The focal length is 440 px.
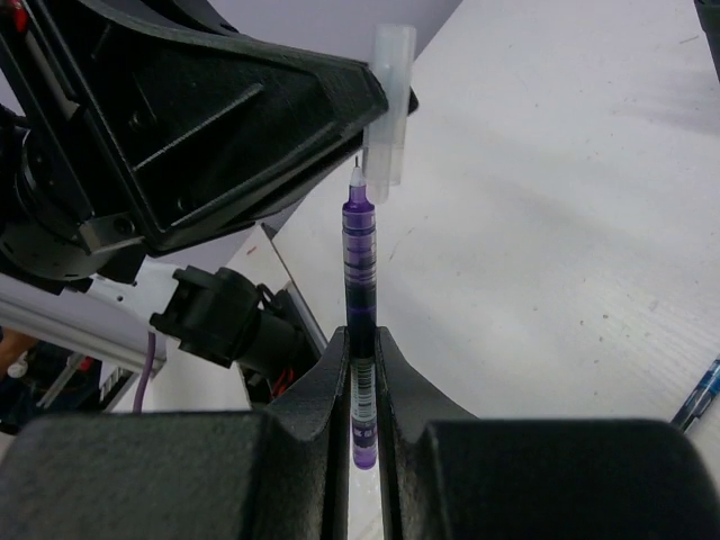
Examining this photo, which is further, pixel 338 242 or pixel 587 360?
pixel 338 242

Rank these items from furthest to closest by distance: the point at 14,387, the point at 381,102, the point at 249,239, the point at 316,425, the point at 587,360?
the point at 14,387 → the point at 249,239 → the point at 587,360 → the point at 381,102 → the point at 316,425

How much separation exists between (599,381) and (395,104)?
0.799ft

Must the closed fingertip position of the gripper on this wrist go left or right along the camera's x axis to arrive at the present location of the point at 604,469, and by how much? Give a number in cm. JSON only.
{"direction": "right", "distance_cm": 1.8}

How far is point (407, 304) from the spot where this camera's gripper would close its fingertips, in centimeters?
28.0

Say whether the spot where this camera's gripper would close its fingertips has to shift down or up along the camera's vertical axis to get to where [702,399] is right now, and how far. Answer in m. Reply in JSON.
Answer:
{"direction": "down", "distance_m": 0.048}

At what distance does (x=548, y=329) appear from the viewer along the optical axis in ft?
1.042

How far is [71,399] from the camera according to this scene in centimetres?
141.8

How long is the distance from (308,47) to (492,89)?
287 mm

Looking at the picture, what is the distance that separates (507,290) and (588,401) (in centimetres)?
10.8

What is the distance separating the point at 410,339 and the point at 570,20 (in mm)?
375

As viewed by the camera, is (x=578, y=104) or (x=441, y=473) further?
(x=578, y=104)

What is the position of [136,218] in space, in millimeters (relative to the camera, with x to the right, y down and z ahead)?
(-74, -19, 140)

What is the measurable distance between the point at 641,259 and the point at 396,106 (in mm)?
259

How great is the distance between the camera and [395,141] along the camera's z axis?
11.4 centimetres

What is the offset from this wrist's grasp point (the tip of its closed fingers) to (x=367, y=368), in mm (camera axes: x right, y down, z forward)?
(1, 10, -14)

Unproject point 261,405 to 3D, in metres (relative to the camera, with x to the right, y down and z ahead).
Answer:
(-0.122, 0.147, 0.503)

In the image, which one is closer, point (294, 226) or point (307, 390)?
point (307, 390)

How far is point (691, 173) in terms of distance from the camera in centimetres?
30.0

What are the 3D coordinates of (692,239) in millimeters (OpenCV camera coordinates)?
(207, -24, 280)

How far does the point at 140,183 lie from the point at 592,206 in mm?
320

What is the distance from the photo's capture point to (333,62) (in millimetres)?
106

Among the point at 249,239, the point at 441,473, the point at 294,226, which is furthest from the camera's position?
the point at 249,239

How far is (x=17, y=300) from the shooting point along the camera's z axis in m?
0.615

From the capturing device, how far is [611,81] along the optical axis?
0.385m

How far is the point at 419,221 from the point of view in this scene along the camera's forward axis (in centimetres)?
47.5

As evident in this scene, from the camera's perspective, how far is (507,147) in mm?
436
